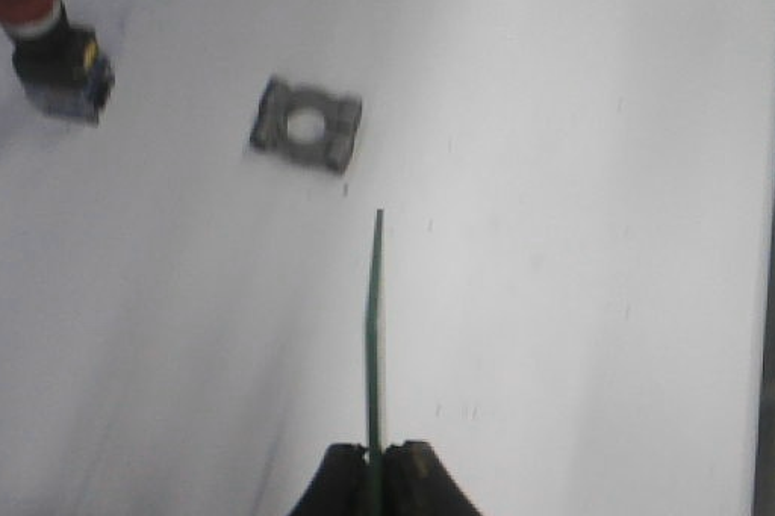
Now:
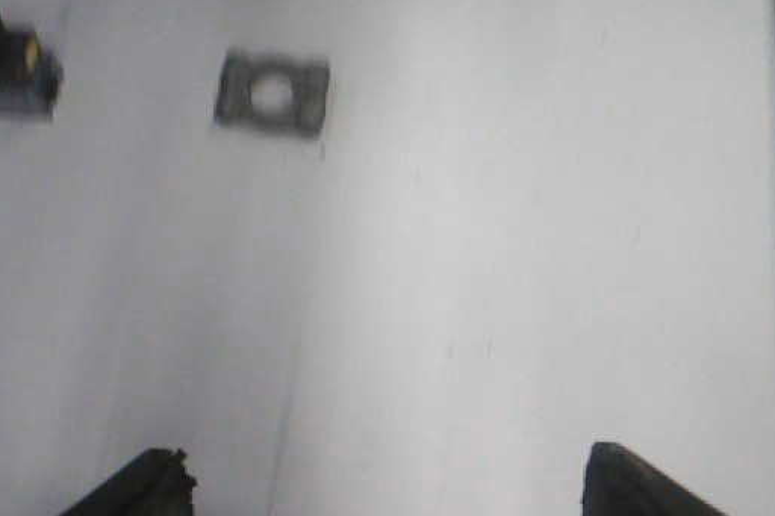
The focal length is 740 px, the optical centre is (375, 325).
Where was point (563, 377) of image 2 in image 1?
[541, 443]
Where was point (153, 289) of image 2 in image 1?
[166, 310]
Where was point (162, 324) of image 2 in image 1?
[170, 344]
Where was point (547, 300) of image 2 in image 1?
[534, 369]
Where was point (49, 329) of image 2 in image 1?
[62, 334]
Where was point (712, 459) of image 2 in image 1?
out of view
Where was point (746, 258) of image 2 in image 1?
[724, 355]
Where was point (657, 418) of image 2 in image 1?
[626, 494]
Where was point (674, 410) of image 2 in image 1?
[642, 489]
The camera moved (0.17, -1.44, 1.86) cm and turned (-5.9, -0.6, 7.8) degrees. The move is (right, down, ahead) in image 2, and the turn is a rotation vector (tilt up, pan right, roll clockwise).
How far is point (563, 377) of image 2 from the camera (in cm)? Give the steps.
In image 1: (541, 443)
Lens distortion: small
With the camera's turn undone = (541, 443) rotated by (5.9, 0.6, -7.8) degrees = (557, 342)
Parallax in y = 342 - 377 = -35 px
Pixels from centre = 342 - 325 = 17 px
Depth = (focal length × move down - pixels from centre × move ahead) / parallax = (740 × (-1.44) - 17 × 1.86) / (-35) = (-1065.6 - 31.62) / (-35) = -1097.22 / (-35) = 31.3 cm
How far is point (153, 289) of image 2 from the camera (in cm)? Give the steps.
In image 1: (166, 310)
Lens distortion: small
With the camera's turn undone = (166, 310) rotated by (5.9, 0.6, -7.8) degrees = (168, 262)
Parallax in y = 262 - 289 = -27 px
Pixels from centre = 262 - 325 = -63 px
Depth = (focal length × move down - pixels from centre × move ahead) / parallax = (740 × (-1.44) - (-63) × 1.86) / (-27) = (-1065.6 - (-117.18)) / (-27) = -948.42 / (-27) = 35.1 cm
